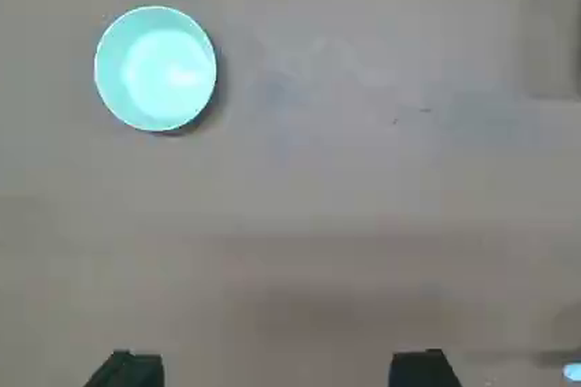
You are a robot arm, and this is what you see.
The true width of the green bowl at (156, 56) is 11.6 cm.
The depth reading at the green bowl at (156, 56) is 54.4 cm.
